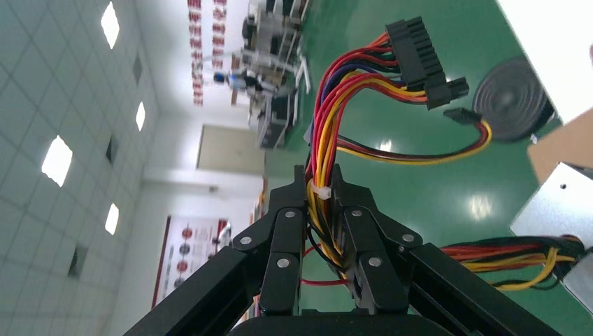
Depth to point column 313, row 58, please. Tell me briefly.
I'd say 552 cm.
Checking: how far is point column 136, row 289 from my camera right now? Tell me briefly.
The camera is 778 cm from point column 136, row 289.
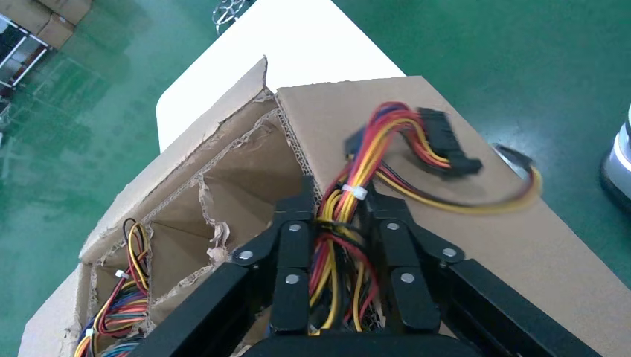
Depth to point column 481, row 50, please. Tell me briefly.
I'd say 121 cm.
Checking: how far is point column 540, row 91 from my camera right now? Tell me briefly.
The camera is 105 cm from point column 540, row 91.
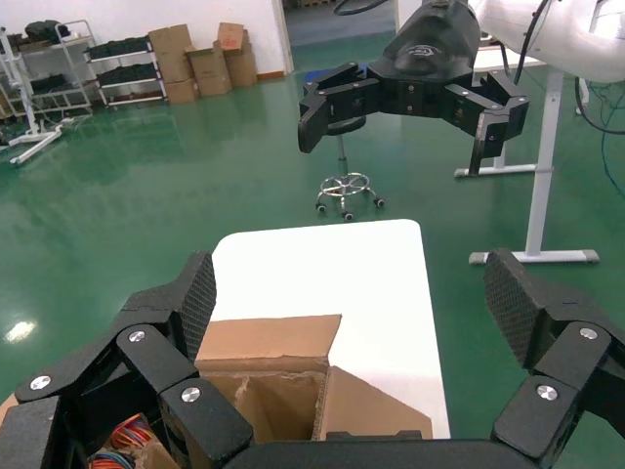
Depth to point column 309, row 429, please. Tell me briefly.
I'd say 48 cm.
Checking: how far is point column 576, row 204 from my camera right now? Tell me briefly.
The camera is 234 cm from point column 576, row 204.
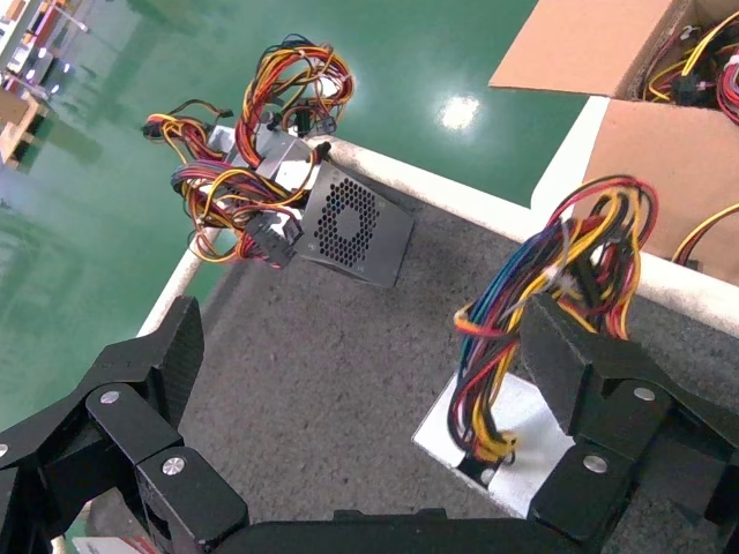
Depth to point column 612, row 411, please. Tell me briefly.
I'd say 10 cm.
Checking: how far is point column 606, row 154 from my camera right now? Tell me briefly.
The camera is 42 cm from point column 606, row 154.
